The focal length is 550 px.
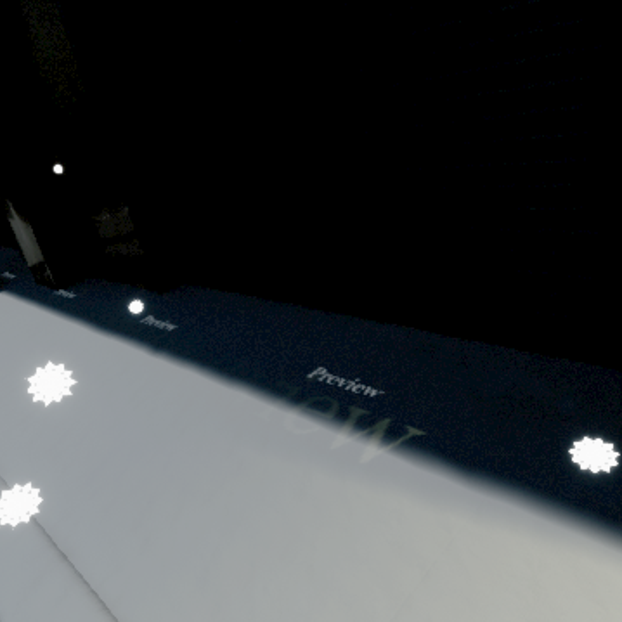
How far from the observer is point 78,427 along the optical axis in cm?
412

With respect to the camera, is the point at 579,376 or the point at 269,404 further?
the point at 269,404

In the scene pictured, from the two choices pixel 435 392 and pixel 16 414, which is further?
pixel 16 414

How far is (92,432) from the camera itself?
402 centimetres

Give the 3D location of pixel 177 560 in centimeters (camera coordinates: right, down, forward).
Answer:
(-65, 120, 278)

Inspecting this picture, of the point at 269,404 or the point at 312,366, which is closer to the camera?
the point at 269,404

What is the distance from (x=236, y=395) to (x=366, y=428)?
3.56ft

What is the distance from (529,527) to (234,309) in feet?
11.9

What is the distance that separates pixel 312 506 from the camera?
9.48 feet

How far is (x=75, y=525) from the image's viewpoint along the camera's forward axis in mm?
3172

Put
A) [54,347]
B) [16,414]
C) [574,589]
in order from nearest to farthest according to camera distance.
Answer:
[574,589], [16,414], [54,347]

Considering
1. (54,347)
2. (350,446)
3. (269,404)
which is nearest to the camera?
(350,446)

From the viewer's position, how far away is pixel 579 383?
3.26m

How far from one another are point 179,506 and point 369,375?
1495 millimetres

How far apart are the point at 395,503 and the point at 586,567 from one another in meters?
0.84

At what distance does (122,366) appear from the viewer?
4893 millimetres

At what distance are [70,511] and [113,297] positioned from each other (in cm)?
391

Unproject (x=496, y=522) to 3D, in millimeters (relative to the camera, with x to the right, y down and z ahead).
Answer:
(819, 926, 2549)

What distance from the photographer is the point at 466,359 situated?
12.3ft

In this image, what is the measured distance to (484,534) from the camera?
2.51m

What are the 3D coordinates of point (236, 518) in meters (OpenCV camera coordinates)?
(-0.39, 1.06, 2.93)

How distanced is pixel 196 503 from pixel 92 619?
737 mm

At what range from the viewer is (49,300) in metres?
7.34
